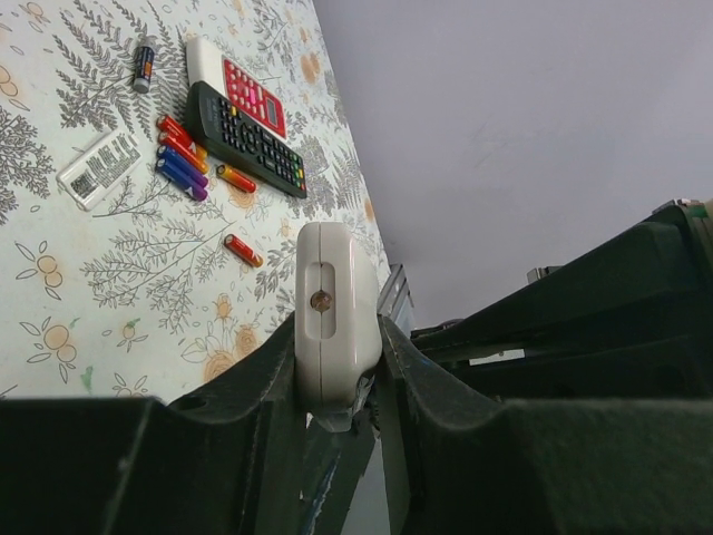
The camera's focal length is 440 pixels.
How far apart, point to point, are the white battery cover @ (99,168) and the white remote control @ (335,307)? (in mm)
213 mm.
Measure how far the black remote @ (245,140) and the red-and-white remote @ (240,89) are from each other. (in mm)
55 mm.
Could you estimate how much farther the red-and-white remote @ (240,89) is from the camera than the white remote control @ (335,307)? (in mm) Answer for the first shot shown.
281 mm.
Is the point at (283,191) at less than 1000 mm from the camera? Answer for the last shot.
Yes.
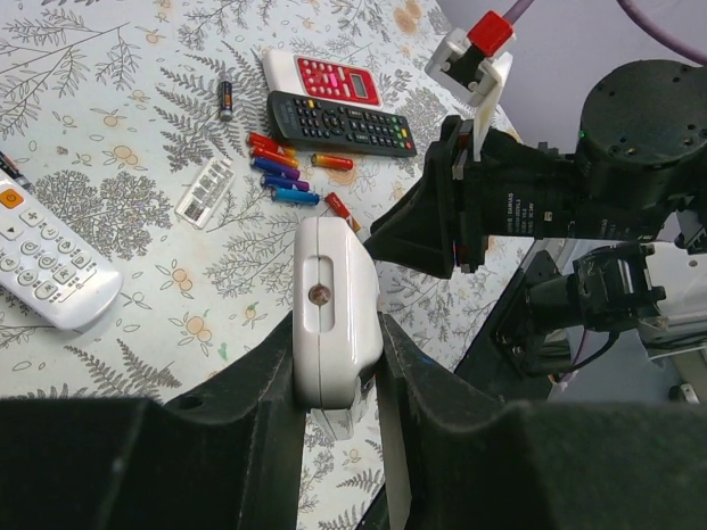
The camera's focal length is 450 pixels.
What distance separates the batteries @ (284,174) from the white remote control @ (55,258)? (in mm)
189 mm.
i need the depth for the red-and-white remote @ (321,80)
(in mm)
429 mm.
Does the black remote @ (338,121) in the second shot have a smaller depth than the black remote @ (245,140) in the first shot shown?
No.
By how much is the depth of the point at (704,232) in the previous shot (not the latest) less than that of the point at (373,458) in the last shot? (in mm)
239 mm.
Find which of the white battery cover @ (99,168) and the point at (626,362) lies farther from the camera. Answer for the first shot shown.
The white battery cover @ (99,168).
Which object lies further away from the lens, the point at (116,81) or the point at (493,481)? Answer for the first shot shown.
The point at (116,81).
